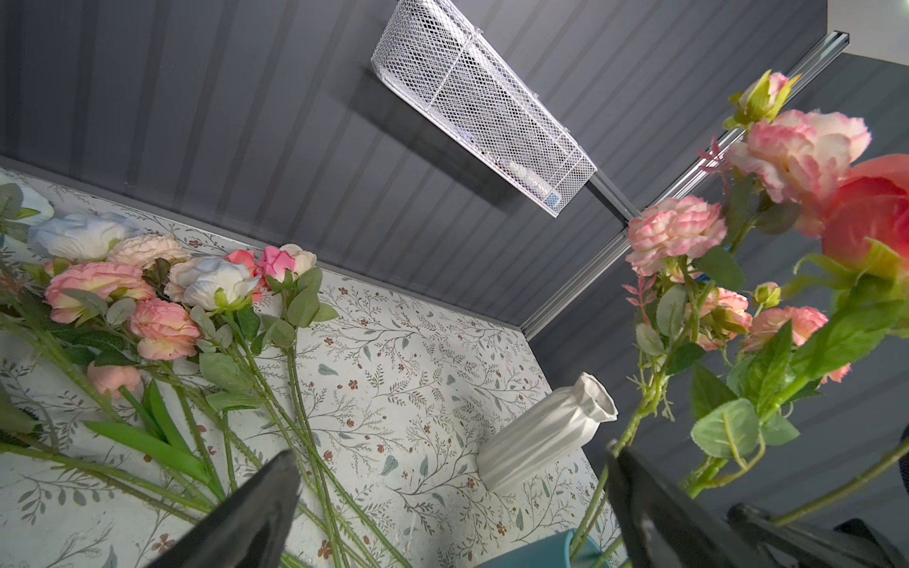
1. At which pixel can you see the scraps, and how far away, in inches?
The camera can't see the scraps from here.
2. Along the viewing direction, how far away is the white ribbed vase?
18.6 inches
